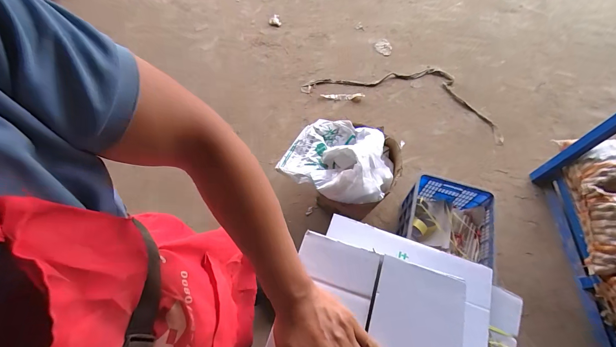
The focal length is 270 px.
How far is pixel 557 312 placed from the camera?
1.255 meters

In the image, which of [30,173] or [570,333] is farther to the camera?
[570,333]

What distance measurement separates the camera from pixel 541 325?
49.77 inches

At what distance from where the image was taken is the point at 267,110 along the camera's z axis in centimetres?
195.7

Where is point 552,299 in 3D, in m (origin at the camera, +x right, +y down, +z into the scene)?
(1.155, 0.592, 1.295)

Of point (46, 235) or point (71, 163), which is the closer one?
point (46, 235)

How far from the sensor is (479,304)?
0.643m

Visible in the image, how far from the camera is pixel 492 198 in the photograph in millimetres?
1263

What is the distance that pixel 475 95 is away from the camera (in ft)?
6.573

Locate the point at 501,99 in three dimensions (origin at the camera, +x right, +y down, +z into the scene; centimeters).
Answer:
(135.9, -51.8, 193.1)

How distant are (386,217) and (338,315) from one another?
121.8cm

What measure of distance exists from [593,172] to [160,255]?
5.826ft

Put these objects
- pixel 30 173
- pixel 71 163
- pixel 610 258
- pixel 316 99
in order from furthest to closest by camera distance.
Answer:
pixel 316 99 > pixel 610 258 > pixel 71 163 > pixel 30 173

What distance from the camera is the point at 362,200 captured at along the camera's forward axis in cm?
123.4

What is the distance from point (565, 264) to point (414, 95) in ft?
4.274

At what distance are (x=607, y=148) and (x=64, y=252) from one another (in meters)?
1.970

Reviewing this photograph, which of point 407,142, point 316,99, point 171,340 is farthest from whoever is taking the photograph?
point 316,99

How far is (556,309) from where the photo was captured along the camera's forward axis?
1.261 metres

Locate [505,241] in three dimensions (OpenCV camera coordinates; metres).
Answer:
(1.044, 0.360, 1.449)

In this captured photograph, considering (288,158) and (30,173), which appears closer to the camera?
(30,173)

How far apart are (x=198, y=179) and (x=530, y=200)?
1.881 m

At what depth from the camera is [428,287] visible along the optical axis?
0.397 metres

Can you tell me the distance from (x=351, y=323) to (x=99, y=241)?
11.81 inches
